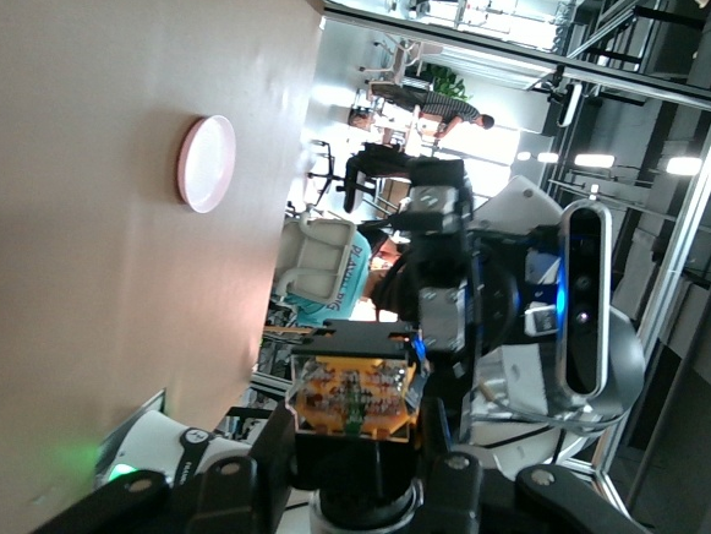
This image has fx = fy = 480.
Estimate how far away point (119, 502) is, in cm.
10.2
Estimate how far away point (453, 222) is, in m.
0.35
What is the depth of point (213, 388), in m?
1.23
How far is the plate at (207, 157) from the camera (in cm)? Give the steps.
Real size ~ 17.8 cm
Edge pixels: (196, 210), (215, 115)
Apparent size = sqrt((215 - 196)**2 + (210 - 115)**2) = 97 px
Depth = focal length * real size / apparent size = 480 * 17.8 / 97 = 88.1 cm
